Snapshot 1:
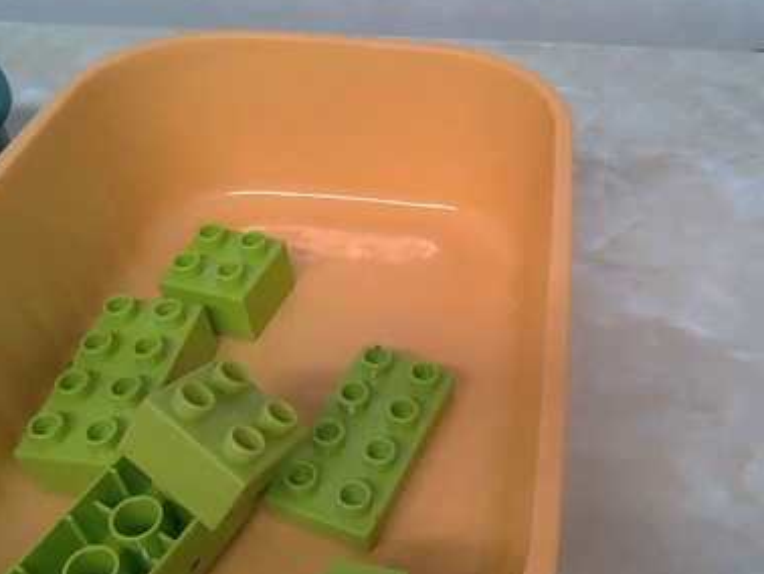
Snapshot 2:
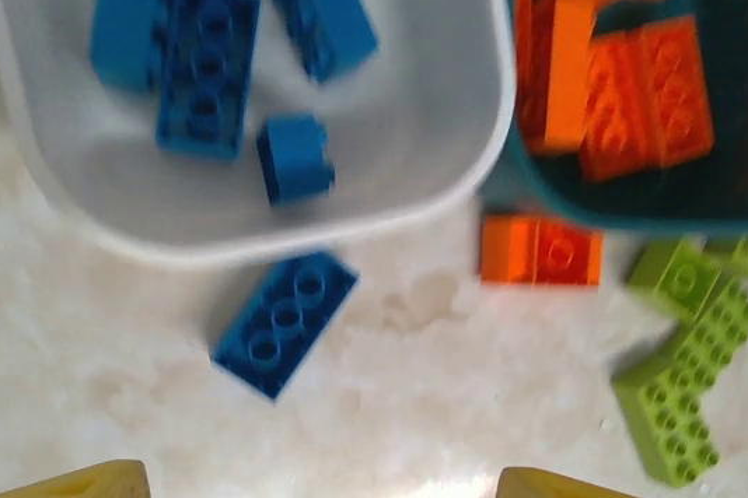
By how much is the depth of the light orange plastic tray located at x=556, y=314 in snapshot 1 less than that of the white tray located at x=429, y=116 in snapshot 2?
46mm

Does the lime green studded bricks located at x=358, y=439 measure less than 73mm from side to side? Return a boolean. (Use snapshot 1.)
True

